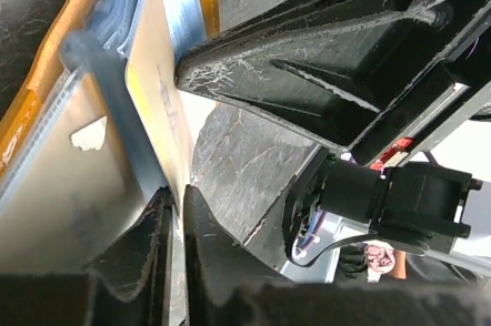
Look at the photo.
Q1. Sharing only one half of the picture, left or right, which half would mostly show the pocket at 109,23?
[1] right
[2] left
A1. 2

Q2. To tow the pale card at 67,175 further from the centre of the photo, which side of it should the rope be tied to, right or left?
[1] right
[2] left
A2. 2

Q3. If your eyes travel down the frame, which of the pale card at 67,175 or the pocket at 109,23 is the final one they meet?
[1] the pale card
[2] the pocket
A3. 1

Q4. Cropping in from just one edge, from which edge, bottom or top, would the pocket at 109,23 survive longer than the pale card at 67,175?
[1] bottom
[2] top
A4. 1

